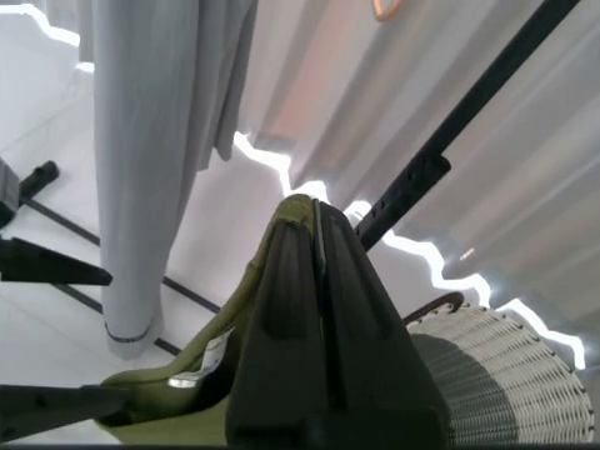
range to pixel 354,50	103 centimetres
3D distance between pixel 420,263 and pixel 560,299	43 centimetres
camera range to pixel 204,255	111 centimetres
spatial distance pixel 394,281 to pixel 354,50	71 centimetres
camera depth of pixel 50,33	133 centimetres
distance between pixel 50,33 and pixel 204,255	98 centimetres
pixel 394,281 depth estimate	132 centimetres
